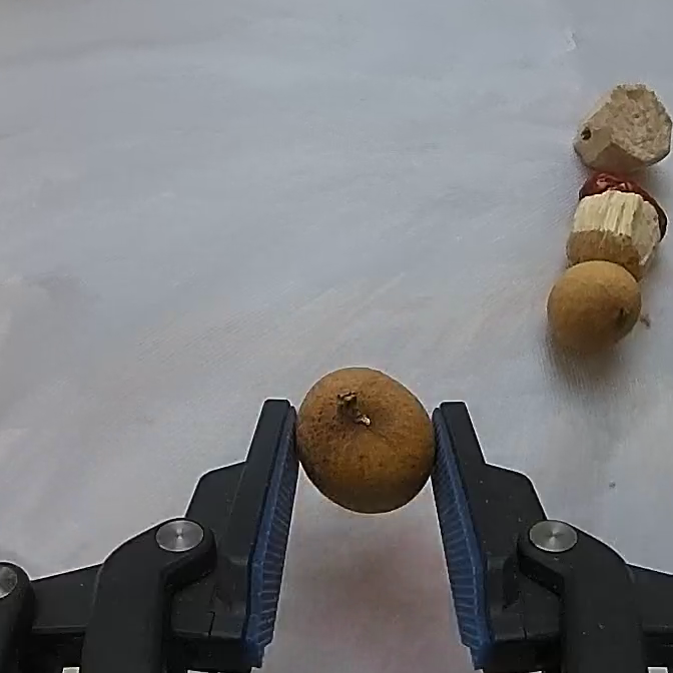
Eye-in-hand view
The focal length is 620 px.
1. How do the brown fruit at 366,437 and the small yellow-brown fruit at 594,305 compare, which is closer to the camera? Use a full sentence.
Between the brown fruit at 366,437 and the small yellow-brown fruit at 594,305, the one more in the foreground is the brown fruit.
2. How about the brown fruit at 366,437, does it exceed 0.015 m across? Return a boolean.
True
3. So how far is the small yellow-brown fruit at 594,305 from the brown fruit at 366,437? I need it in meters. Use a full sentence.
The estimated distance from the brown fruit at 366,437 to the small yellow-brown fruit at 594,305 is 0.074 m.
